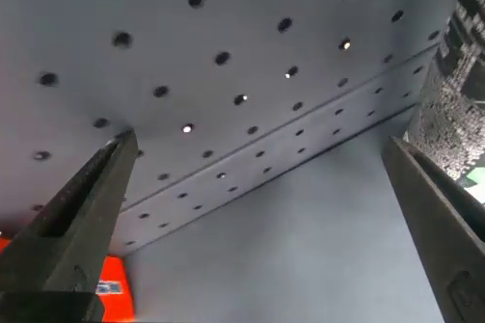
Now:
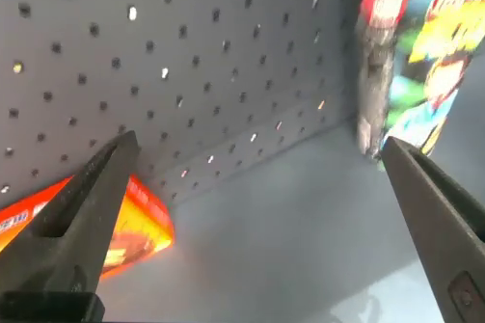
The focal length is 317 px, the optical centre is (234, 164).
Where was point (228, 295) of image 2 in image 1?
out of view
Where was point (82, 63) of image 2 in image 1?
out of view
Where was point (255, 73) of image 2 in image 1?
[267, 53]
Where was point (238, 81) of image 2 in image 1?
[229, 72]
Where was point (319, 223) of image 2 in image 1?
[371, 315]
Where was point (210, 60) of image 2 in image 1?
[158, 33]
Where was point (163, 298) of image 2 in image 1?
out of view
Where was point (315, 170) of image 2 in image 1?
[360, 205]
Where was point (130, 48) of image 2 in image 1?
out of view
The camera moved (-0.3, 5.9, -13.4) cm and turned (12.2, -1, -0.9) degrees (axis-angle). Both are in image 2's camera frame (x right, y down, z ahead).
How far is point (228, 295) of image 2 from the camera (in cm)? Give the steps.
In image 1: out of view, so can't triangulate
Depth by eye ≈ 24.8 cm
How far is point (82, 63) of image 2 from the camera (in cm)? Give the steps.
In image 1: out of view, so can't triangulate
Depth by eye ≈ 19.9 cm
